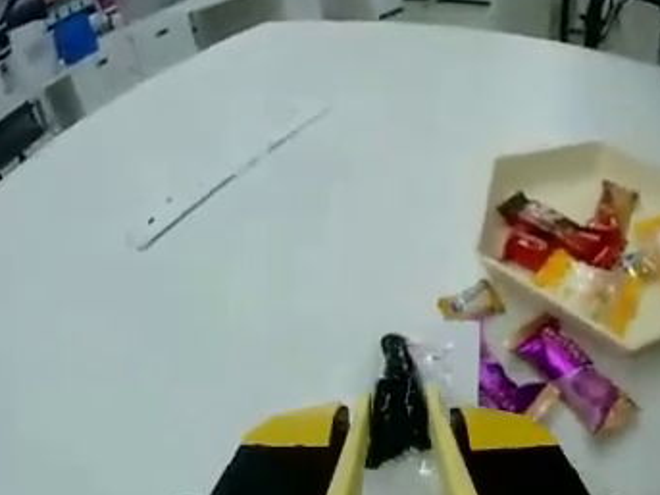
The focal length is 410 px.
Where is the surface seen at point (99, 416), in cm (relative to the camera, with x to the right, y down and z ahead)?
(-17.1, 12.1, 24.2)

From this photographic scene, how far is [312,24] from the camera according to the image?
0.944m

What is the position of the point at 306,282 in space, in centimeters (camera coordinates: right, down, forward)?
(-1.7, 2.5, 30.0)

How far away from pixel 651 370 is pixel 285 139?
43.2 centimetres

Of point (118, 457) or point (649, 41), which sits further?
point (649, 41)

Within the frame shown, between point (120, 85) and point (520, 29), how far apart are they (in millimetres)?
2320

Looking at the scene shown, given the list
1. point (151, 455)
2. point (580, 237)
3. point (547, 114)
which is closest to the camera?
point (151, 455)

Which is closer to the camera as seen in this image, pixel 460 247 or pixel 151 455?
pixel 151 455

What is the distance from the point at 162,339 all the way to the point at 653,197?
0.423 meters

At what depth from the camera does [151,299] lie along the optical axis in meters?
0.318

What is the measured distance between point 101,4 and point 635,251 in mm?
5518

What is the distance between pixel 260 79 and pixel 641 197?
60.2 cm

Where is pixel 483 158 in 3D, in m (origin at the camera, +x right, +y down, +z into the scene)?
(0.149, -0.087, 0.370)

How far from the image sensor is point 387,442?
124mm

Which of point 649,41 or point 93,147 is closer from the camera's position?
point 93,147

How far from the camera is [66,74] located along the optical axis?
5.422 ft

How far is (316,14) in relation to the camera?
112.97 inches

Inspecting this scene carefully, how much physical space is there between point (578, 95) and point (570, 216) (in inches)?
11.01

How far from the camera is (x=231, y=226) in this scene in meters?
0.368

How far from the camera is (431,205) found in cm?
33.5

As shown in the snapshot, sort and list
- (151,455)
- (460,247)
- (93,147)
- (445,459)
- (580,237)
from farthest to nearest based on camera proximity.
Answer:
1. (93,147)
2. (460,247)
3. (580,237)
4. (151,455)
5. (445,459)

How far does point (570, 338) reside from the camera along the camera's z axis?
213 millimetres

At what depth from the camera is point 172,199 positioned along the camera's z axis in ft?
1.384
